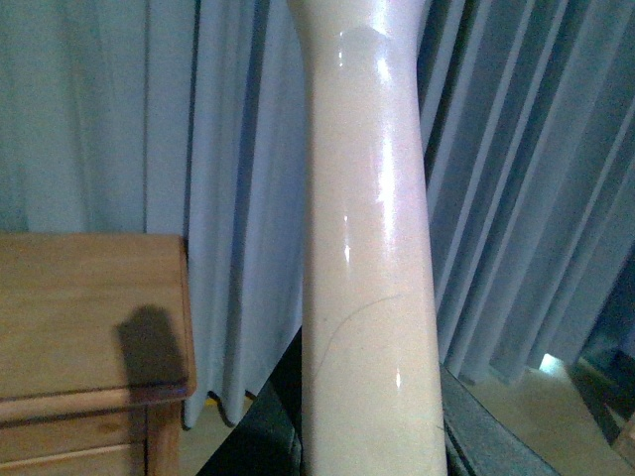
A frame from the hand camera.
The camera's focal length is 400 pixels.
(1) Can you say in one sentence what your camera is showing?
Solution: A glossy, pale beige elongated object stands upright close to the camera, with brown wooden furniture on the left and long blue-grey curtains behind.
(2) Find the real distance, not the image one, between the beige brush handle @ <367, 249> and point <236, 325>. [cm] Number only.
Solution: 91.0
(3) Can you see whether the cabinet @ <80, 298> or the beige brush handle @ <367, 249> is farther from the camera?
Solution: cabinet
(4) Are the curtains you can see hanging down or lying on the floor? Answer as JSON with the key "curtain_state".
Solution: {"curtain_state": "hanging down"}
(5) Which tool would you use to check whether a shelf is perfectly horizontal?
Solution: A spirit level
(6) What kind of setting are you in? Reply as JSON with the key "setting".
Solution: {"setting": "indoor room"}
